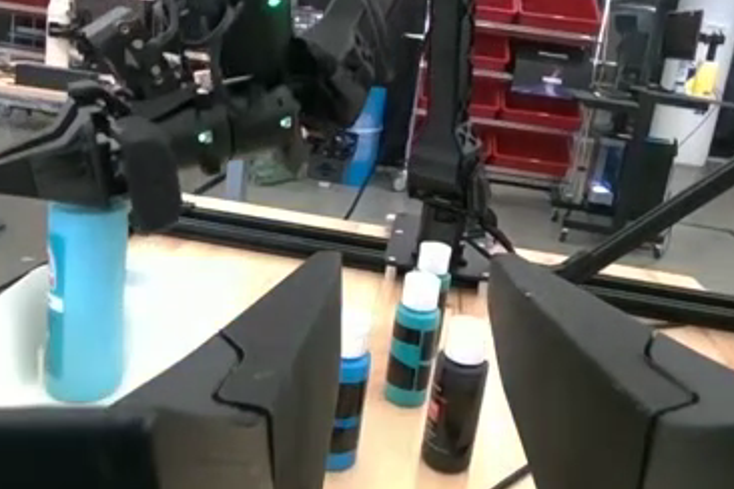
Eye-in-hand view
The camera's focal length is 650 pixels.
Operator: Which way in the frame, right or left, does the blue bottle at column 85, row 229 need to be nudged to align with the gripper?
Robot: right
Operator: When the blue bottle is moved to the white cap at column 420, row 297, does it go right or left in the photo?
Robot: right
